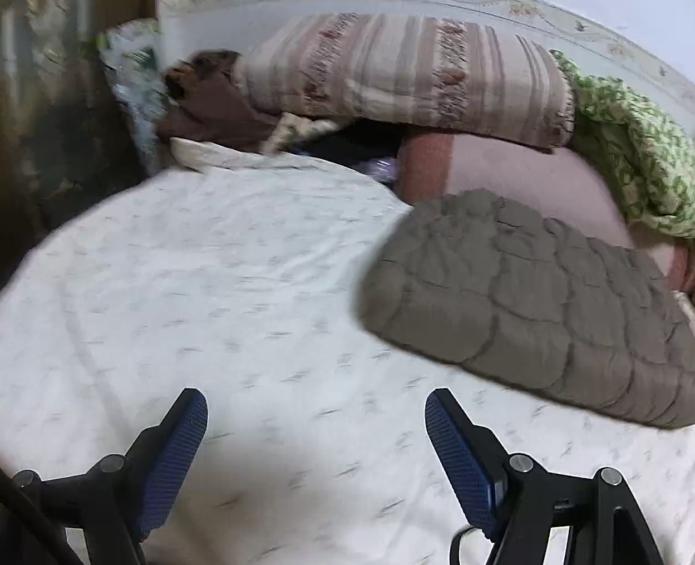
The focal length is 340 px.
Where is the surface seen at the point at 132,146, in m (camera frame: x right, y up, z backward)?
(-0.659, 0.442, -0.859)

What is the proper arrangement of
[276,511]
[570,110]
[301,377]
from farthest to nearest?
1. [570,110]
2. [301,377]
3. [276,511]

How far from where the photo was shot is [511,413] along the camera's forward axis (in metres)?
0.324

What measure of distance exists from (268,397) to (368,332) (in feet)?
0.473

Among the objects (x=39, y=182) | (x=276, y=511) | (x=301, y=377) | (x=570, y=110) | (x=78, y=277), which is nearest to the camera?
(x=276, y=511)

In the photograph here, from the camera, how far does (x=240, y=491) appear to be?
223 mm

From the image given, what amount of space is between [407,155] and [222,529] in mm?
741

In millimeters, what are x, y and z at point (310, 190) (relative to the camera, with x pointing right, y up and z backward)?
(-70, 183, -658)

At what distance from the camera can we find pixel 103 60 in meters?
0.630

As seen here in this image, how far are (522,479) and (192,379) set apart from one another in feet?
1.020

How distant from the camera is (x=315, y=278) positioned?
1.512 feet

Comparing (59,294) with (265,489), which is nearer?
(265,489)

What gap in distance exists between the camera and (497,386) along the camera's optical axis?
354 millimetres

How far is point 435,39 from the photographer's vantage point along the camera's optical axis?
61.3 centimetres

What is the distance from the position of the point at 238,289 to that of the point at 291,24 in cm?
74.7

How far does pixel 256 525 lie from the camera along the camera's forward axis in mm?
205

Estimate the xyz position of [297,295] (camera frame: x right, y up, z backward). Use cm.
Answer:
(-6.2, -1.7, -42.6)

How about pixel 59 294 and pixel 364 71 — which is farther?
pixel 364 71

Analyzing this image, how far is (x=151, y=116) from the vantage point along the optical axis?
2.705 ft

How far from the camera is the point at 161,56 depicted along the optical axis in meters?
0.773

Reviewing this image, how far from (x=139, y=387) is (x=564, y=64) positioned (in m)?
1.011

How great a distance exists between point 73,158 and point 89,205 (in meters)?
0.161
